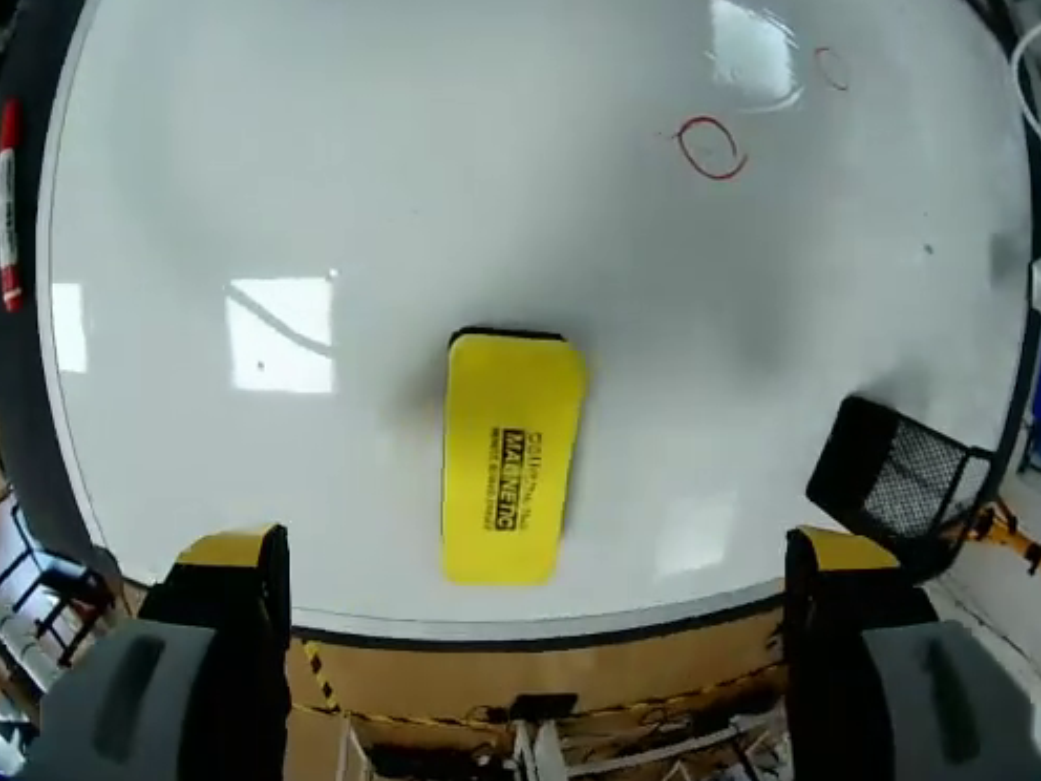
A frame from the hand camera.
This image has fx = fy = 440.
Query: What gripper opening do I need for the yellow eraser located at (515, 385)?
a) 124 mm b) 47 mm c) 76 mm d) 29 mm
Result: b) 47 mm
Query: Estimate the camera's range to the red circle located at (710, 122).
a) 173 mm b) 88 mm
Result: a) 173 mm
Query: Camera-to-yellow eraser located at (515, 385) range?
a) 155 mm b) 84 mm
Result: a) 155 mm
